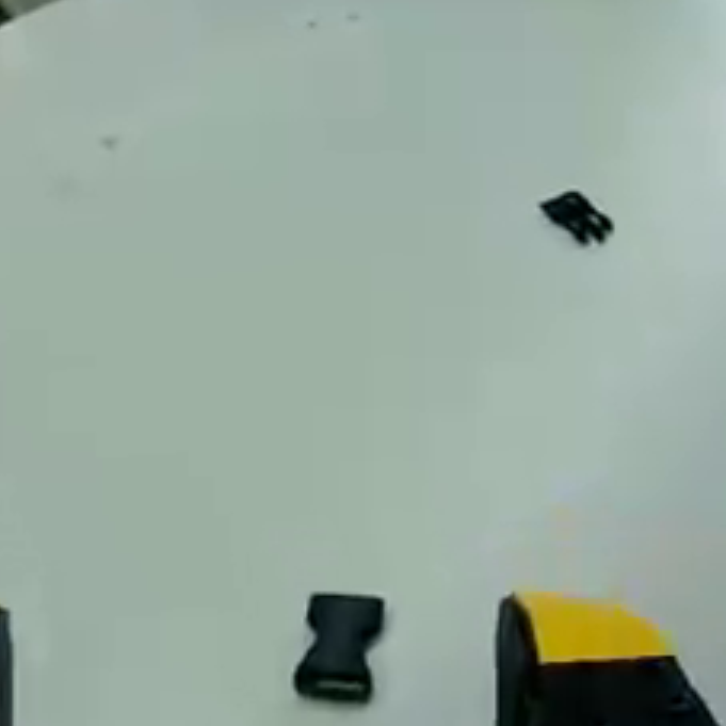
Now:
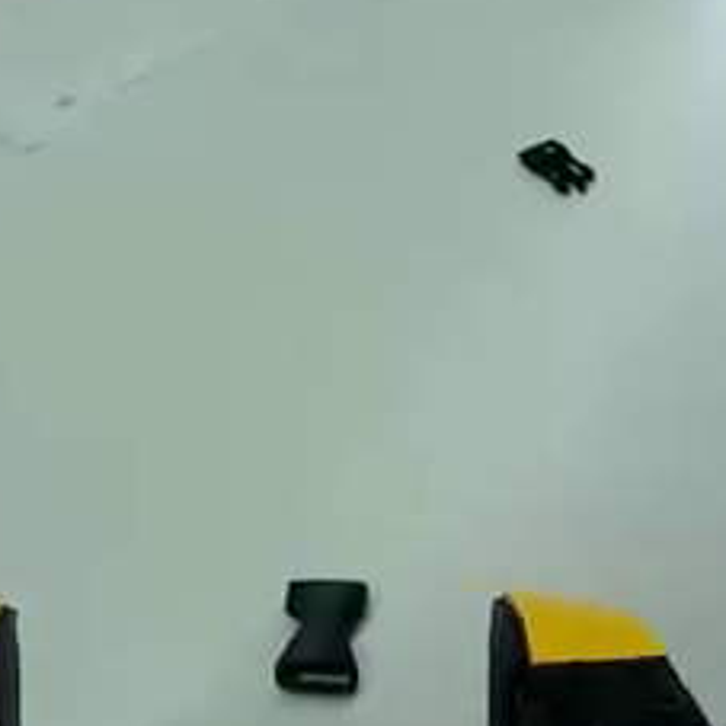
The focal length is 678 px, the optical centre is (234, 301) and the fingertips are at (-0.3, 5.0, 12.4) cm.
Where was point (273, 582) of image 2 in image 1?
[295, 596]
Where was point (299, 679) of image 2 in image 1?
[316, 686]
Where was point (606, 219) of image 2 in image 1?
[625, 267]
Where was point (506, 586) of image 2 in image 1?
[514, 590]
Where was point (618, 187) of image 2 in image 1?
[638, 236]
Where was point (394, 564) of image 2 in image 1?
[410, 581]
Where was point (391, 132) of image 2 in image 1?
[420, 180]
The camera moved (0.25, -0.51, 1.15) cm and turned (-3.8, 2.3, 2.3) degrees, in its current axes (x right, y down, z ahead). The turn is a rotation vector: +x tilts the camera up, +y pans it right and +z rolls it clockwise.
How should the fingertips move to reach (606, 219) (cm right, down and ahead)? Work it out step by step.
Match in image 1: (625, 267)
Lens distortion: too large to triangulate
Depth ≈ 22.1 cm
Right of the camera ≈ 13.6 cm
Down from the camera ≈ -3.0 cm
From the fingertips = (right, down, depth) - fingertips = (13.6, -3.0, 22.1) - (-0.3, 5.0, 12.4) = (13.9, -8.0, 9.7) cm
If I closed now, would that point be between the fingertips? no
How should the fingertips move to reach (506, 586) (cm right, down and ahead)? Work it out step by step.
Match in image 1: (514, 590)
Lens distortion: too large to triangulate
Depth ≈ 14.6 cm
Right of the camera ≈ 6.7 cm
Down from the camera ≈ 7.0 cm
From the fingertips = (right, down, depth) - fingertips = (6.7, 7.0, 14.6) - (-0.3, 5.0, 12.4) = (7.0, 2.0, 2.2) cm
If I closed now, would that point be between the fingertips? no
